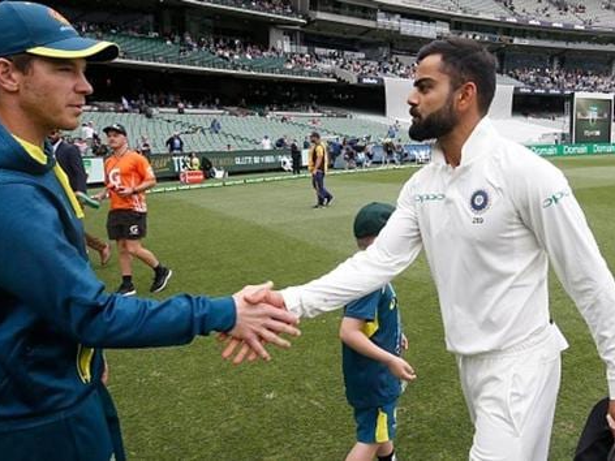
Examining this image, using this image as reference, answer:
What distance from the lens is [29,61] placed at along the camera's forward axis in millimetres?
1708

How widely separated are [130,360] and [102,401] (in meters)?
3.27

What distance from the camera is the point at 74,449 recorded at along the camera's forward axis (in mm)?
1841

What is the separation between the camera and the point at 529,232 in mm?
2262

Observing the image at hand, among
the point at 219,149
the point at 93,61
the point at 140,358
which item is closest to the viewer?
the point at 93,61

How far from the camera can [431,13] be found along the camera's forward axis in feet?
200

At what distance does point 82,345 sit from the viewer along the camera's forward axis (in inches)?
71.1

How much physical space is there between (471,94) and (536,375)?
45.5 inches

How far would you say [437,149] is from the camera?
248 centimetres

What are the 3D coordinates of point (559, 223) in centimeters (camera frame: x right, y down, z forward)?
(90, -3, 209)

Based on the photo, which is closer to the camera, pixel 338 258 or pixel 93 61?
pixel 93 61

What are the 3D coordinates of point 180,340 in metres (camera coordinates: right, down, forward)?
(-0.38, 0.33, 1.68)

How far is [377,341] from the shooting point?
10.1 ft

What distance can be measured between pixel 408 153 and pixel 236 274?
30.0 meters

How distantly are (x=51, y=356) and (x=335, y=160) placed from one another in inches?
1192

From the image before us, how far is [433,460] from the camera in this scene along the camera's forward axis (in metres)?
3.55

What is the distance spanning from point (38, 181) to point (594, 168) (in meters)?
29.8

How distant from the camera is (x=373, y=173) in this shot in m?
27.1

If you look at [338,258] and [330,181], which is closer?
[338,258]

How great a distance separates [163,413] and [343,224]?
8.74m

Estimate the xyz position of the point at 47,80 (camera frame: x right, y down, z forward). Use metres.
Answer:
(-0.82, -0.47, 1.75)

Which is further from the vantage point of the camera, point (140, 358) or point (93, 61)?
point (140, 358)

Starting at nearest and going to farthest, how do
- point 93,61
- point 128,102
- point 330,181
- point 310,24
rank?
point 93,61 → point 330,181 → point 128,102 → point 310,24
